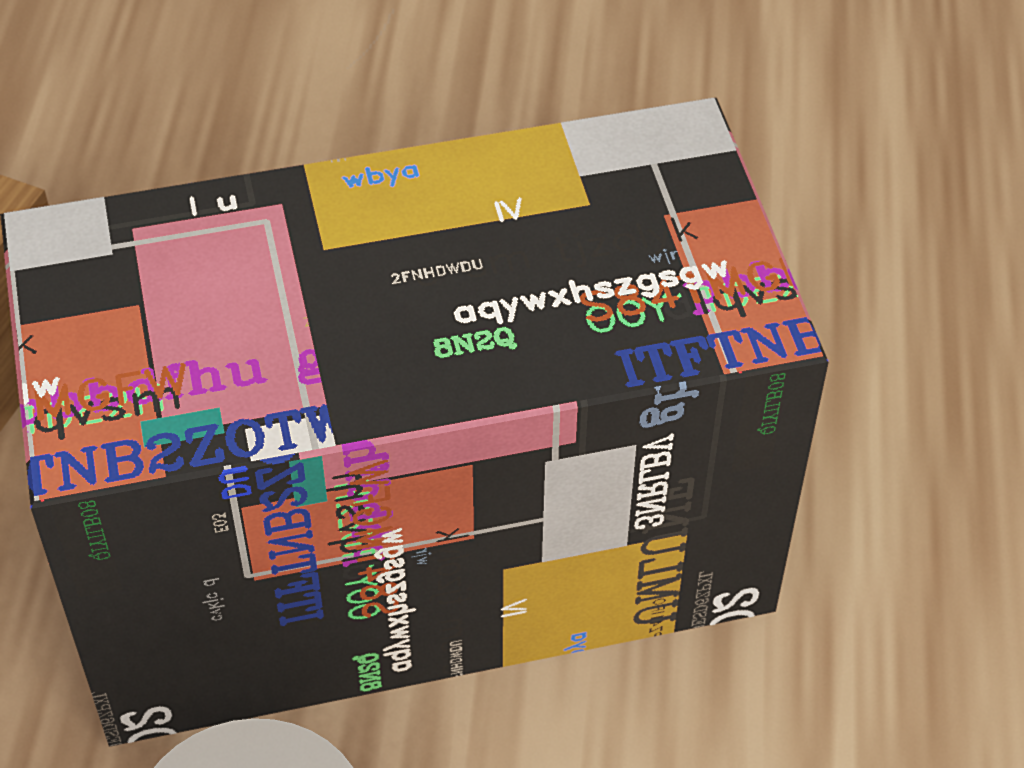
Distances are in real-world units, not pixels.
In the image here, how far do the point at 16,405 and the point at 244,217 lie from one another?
99 mm

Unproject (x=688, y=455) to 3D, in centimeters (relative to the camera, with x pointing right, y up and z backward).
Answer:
(3.0, -1.2, -34.0)

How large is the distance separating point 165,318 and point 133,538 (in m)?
0.04

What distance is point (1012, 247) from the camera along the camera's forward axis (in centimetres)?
45.0

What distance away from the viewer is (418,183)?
0.35 m

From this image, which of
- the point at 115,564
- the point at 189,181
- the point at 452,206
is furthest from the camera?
the point at 189,181

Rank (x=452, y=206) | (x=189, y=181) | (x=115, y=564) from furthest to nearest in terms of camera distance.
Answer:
1. (x=189, y=181)
2. (x=452, y=206)
3. (x=115, y=564)

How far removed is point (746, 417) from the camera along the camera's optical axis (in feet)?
1.10

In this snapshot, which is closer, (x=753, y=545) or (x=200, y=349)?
(x=200, y=349)

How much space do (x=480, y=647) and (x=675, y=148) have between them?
0.10 m

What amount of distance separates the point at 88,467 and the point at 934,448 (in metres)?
0.19

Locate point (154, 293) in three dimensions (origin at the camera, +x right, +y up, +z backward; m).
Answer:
(-0.060, 0.015, -0.335)

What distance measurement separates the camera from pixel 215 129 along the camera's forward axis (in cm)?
47.2

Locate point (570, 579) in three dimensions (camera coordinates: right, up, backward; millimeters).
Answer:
(11, -36, -362)

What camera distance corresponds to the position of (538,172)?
1.157 ft

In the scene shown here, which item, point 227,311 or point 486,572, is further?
point 486,572

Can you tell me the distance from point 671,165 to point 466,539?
0.248 feet

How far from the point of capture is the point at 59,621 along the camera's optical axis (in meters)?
0.39

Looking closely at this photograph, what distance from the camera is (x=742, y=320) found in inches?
13.07

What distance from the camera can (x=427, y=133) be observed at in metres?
0.47

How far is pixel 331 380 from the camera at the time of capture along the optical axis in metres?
0.32

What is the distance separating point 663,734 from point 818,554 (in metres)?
0.05
